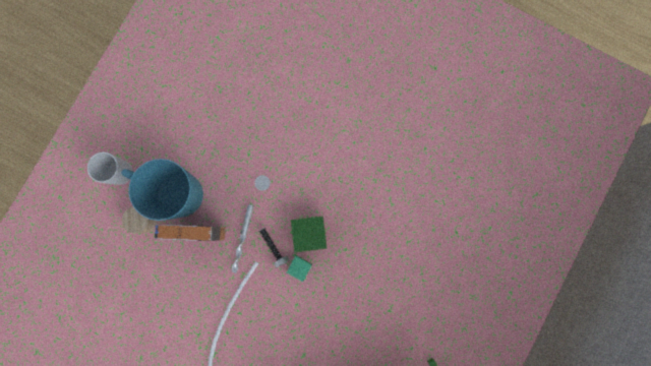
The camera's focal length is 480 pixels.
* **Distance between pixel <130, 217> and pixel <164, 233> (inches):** 3.5in
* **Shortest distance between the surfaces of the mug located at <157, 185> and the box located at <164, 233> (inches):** 0.2in
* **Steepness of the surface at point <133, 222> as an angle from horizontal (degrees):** 0 deg
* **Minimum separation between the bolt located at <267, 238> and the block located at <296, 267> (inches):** 0.2in
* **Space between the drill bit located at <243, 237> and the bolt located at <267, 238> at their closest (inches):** 0.7in
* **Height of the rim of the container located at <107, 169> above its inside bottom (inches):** 2.1in
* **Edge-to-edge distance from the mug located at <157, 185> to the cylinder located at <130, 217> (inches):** 0.4in
